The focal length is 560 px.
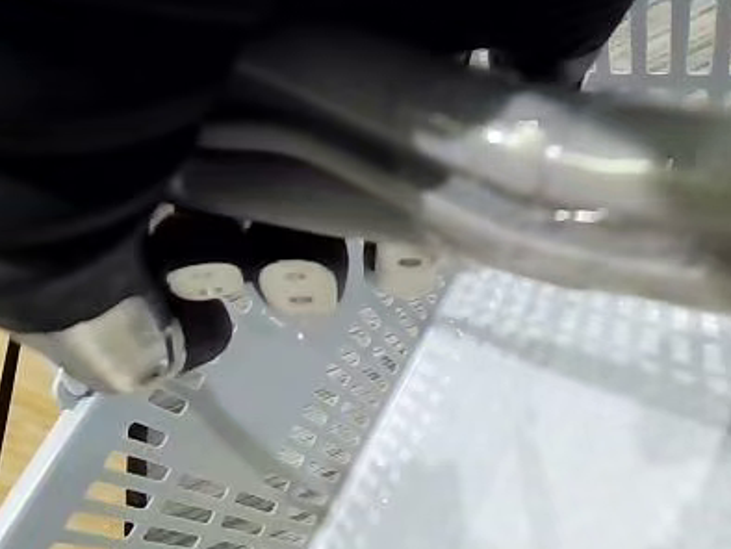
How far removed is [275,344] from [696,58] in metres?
0.220

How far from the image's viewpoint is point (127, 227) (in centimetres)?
7.5

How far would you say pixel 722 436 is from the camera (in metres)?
0.289

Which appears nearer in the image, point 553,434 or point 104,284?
point 104,284

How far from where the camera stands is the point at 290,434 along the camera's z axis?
303 millimetres

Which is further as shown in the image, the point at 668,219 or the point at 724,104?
the point at 724,104

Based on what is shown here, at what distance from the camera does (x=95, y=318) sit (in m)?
0.084

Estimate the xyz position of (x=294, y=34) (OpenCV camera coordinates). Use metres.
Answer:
(-0.009, -0.029, 0.070)

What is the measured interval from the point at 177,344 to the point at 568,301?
290 millimetres

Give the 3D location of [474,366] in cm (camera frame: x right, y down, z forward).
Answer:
(6.6, 5.7, 35.3)

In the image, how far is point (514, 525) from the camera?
0.991 ft

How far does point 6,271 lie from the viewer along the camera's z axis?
69 mm

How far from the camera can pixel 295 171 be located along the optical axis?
81 millimetres

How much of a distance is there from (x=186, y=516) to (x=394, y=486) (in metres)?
0.129

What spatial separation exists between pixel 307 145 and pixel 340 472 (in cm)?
30.2

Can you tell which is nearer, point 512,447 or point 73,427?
point 73,427

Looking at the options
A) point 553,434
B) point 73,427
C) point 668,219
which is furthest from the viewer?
point 553,434

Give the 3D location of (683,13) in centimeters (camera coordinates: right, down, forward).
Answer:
(11.9, -9.8, 23.6)

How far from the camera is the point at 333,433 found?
0.335 m

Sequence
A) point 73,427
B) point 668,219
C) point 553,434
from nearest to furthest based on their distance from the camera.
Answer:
point 668,219 → point 73,427 → point 553,434

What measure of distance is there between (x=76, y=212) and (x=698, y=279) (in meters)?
0.076

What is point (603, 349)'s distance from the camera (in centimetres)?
32.8

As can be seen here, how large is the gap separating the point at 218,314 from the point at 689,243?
0.253 feet
